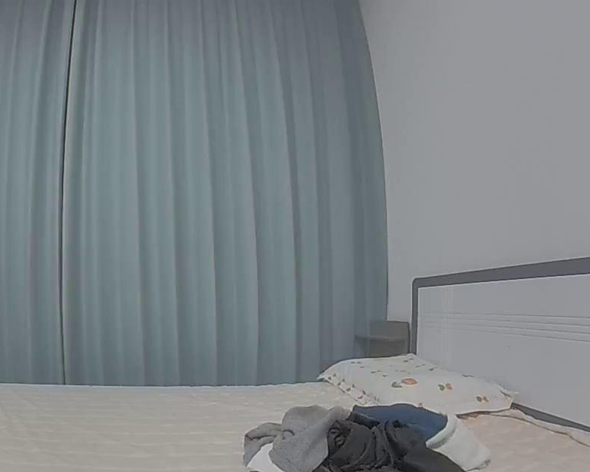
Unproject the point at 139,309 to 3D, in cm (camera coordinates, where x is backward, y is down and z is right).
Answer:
(-176.2, 33.8, -74.5)

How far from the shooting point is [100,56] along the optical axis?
6.444 ft

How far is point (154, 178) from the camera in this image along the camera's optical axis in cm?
190.8

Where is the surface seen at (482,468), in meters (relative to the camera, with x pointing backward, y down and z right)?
(-0.705, 0.442, 0.415)

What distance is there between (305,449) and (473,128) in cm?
135.2

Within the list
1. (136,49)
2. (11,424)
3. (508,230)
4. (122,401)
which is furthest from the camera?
(136,49)

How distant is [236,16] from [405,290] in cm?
176.9

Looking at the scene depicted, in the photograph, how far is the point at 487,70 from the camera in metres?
1.423

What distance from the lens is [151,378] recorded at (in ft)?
5.609

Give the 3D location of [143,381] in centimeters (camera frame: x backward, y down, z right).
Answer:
(-169.4, 69.2, -71.8)

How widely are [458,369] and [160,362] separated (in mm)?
1324

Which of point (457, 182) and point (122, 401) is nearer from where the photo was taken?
point (122, 401)

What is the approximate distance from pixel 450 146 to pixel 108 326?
5.681 ft

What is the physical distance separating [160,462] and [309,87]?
6.780 ft

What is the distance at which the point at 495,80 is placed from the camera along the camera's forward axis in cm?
138.3

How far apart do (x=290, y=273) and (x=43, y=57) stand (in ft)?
5.975

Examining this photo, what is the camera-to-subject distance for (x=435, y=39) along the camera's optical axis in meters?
1.733

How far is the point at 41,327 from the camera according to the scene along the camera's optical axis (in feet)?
5.275

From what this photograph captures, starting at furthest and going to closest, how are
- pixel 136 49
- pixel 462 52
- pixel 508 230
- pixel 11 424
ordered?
1. pixel 136 49
2. pixel 462 52
3. pixel 508 230
4. pixel 11 424

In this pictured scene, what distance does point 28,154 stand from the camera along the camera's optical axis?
176.0 centimetres

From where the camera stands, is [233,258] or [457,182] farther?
[233,258]

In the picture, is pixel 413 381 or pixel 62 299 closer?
pixel 413 381

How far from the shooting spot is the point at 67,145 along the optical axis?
182.0cm
